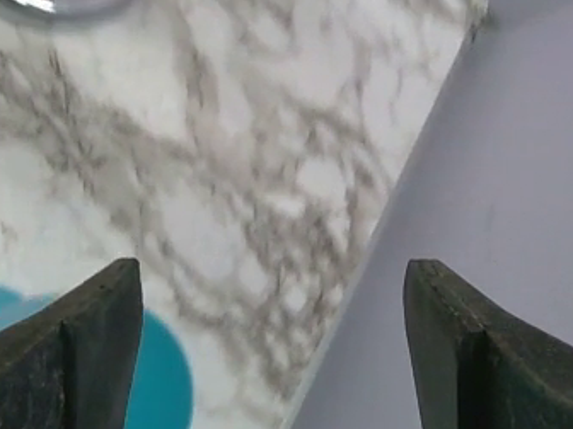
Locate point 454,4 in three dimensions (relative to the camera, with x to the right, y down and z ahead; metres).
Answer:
(0.170, -0.214, 0.668)

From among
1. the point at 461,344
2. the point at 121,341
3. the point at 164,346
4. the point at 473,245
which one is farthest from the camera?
the point at 473,245

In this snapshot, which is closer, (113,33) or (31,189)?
(31,189)

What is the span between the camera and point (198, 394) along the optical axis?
0.47 m

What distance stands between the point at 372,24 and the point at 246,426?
0.35 meters

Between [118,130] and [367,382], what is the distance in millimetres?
273

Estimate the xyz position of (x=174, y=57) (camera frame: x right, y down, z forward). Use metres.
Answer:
(-0.078, -0.110, 0.465)

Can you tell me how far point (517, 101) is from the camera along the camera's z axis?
2.092 feet

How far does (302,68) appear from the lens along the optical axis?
1.762 feet

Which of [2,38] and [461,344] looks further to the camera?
[2,38]

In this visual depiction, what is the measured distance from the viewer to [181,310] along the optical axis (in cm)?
46.3

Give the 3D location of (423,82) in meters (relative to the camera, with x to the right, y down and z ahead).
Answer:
(0.131, -0.126, 0.631)

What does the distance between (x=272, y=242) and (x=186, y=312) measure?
0.09 metres

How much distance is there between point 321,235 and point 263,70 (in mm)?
139

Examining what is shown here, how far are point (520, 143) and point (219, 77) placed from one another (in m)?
0.28

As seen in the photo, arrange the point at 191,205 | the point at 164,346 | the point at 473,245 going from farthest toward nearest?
the point at 473,245 > the point at 191,205 > the point at 164,346

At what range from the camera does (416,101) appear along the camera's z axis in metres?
0.62

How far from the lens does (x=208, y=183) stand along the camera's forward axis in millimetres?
479

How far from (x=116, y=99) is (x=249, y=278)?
0.527 ft

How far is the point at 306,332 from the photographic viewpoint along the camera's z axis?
0.53 metres

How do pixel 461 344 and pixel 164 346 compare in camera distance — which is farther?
pixel 164 346

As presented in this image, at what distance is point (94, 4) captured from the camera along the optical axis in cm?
40.8

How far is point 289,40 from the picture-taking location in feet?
1.74
